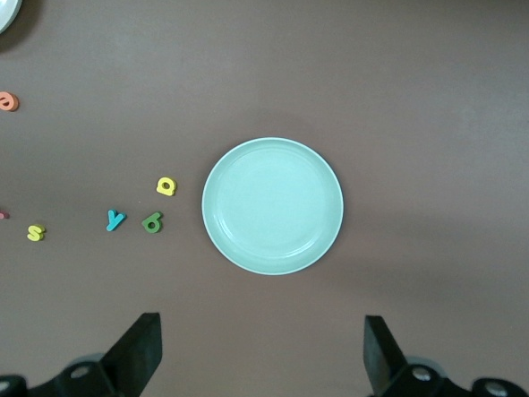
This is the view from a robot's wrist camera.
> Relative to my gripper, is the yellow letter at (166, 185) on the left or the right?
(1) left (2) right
(1)
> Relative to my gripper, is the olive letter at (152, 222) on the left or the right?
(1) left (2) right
(1)
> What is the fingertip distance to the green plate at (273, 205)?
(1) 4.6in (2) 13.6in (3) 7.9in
(2)
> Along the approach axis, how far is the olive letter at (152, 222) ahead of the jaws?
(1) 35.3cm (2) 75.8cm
(1)
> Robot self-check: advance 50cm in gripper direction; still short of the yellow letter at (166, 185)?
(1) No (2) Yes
(1)
